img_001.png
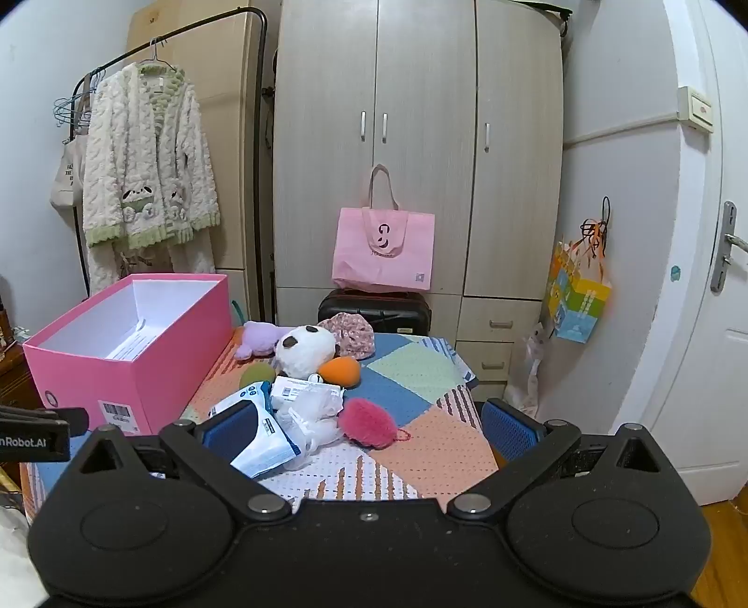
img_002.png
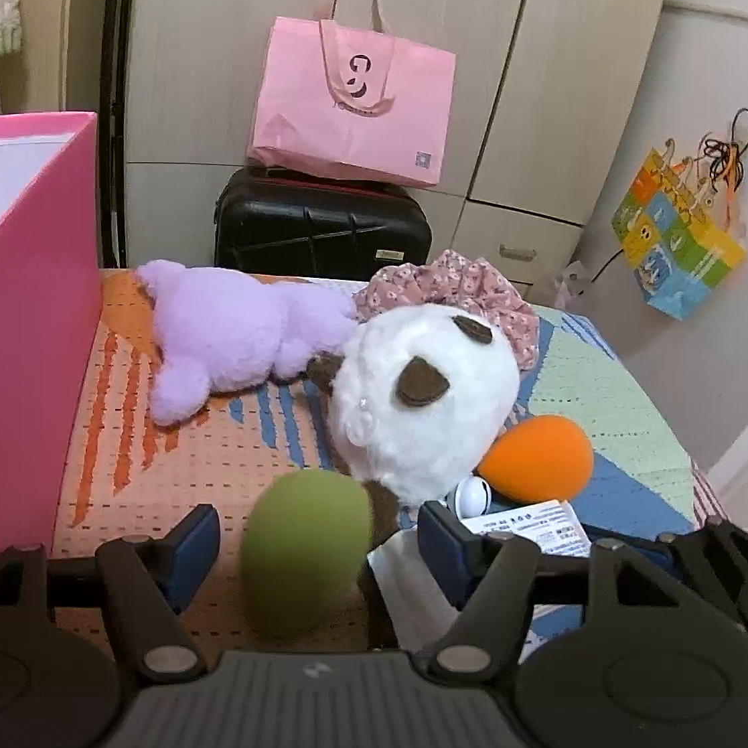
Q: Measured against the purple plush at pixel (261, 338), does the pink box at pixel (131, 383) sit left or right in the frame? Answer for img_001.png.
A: left
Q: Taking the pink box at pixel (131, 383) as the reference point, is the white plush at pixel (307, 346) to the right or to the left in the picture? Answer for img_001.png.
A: right
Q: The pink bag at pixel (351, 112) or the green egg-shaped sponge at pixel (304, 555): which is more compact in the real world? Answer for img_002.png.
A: the green egg-shaped sponge
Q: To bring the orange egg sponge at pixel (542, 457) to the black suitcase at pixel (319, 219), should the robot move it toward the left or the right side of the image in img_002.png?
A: left
